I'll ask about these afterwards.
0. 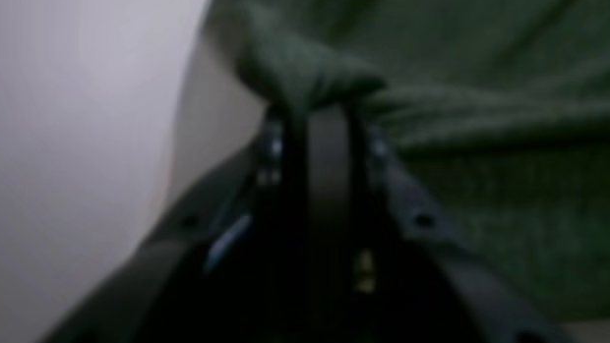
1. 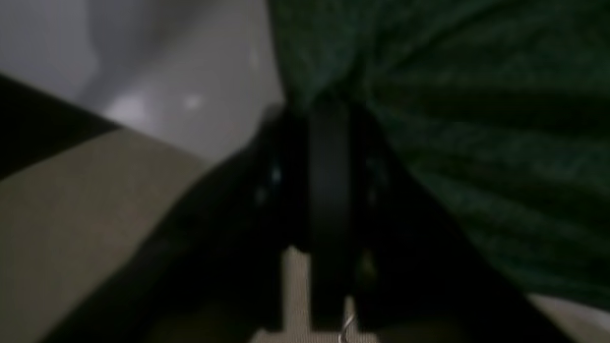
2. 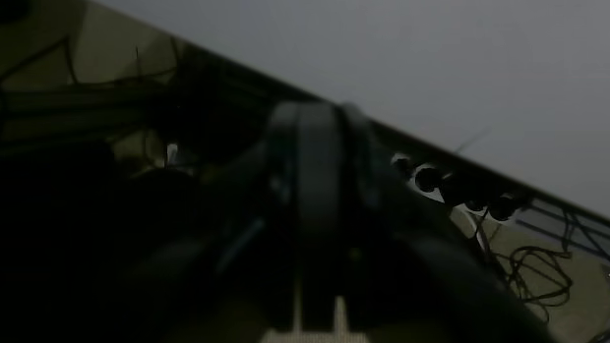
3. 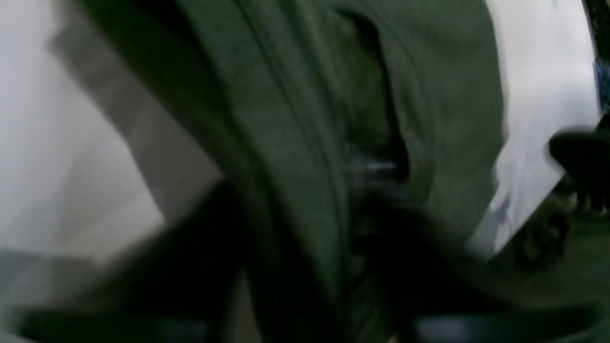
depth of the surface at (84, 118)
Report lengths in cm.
7.3 centimeters.
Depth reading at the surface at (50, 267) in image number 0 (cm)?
22.8 centimeters.
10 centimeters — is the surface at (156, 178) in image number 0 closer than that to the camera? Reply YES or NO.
NO.
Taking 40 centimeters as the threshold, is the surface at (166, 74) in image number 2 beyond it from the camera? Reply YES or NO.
YES.
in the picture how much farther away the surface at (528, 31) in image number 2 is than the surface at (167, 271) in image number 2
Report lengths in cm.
10.7 centimeters.
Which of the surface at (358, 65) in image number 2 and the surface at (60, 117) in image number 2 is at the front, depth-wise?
The surface at (358, 65) in image number 2.
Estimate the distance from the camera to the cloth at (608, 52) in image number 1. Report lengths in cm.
11.9 centimeters.
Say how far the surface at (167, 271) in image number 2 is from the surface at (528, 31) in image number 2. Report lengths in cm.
15.4 centimeters.
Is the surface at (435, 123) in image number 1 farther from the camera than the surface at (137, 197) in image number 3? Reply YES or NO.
YES.
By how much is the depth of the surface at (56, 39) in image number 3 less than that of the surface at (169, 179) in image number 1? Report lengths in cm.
98.7 centimeters.
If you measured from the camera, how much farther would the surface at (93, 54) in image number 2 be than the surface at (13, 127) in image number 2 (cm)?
49.7 centimeters.
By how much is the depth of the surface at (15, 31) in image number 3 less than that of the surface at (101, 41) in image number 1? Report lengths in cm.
7.1 centimeters.
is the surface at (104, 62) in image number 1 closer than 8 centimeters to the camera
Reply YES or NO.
NO.
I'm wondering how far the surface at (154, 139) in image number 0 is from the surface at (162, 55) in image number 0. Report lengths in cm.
3.7 centimeters.
